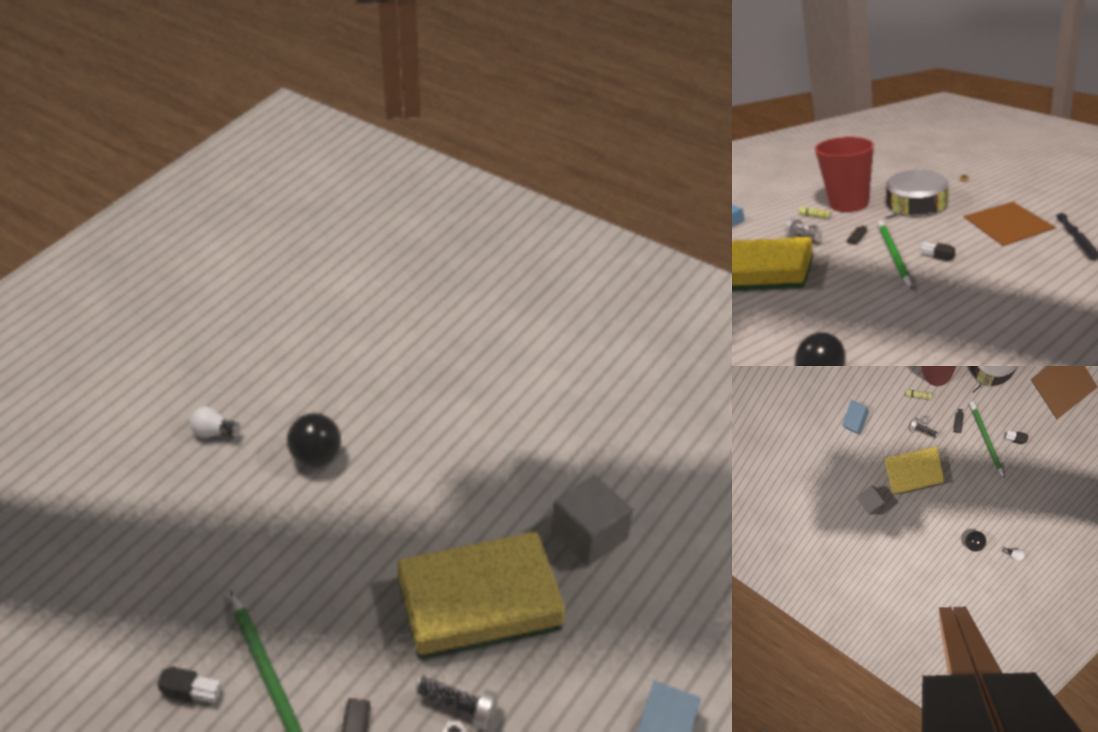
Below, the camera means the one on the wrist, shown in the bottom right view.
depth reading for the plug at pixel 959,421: 377 millimetres
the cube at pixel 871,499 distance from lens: 376 millimetres
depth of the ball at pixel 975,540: 376 millimetres
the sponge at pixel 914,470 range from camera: 376 millimetres
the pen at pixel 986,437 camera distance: 377 millimetres
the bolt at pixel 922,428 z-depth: 374 millimetres
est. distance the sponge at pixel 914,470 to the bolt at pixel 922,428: 72 millimetres
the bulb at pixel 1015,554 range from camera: 395 millimetres
